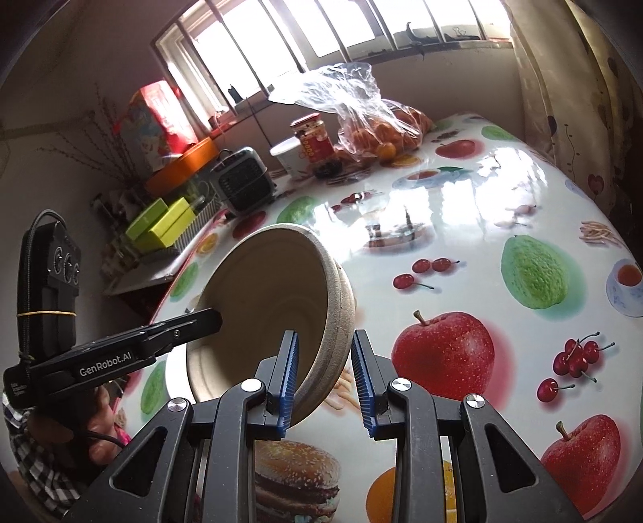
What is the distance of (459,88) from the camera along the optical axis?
1.505ft

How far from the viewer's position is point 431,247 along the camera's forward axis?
0.808 feet

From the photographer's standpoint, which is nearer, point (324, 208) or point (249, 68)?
point (324, 208)

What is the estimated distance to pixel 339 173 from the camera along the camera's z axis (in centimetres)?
48.5

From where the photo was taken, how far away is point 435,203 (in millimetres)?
292

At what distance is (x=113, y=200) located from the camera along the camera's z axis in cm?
82.6

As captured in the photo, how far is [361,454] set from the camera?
0.140 m

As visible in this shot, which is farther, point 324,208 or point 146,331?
point 324,208

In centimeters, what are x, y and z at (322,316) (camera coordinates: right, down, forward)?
(0.1, 2.8, 15.9)

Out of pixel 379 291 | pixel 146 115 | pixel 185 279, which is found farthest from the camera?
pixel 146 115

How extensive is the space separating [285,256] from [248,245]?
0.031m

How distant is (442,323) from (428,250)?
9.0 centimetres

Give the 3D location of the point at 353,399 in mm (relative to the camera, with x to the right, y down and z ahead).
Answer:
(26, 98, 174)

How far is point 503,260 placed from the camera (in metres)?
0.192

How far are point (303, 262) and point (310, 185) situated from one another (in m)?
0.387

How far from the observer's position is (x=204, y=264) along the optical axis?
45.8 centimetres

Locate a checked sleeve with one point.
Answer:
(28, 455)

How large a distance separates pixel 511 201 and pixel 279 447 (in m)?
0.363
